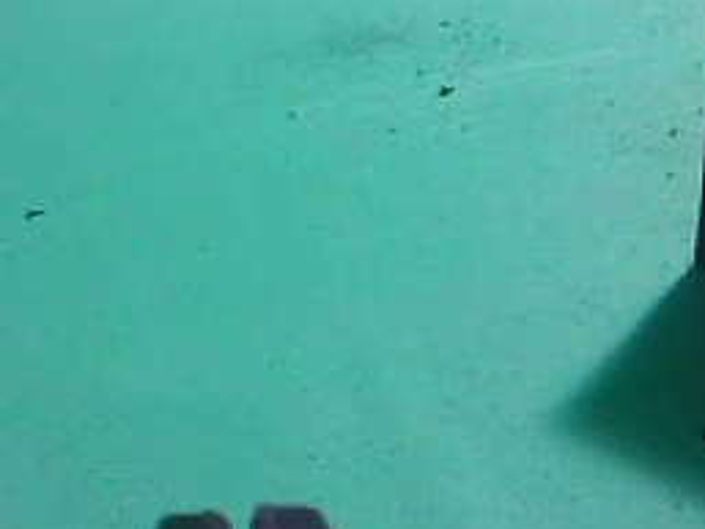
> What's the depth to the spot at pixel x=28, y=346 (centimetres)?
I'd estimate 34.1 centimetres.
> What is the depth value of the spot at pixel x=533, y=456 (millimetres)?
Depth: 299 millimetres.
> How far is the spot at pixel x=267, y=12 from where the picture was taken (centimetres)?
Around 45.6 centimetres.
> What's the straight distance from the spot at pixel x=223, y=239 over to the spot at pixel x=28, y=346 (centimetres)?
Just about 6.1 centimetres.
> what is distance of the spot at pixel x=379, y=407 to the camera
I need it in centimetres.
The camera is 31.4 centimetres from the spot at pixel x=379, y=407.
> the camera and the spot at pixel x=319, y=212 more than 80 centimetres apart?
nope
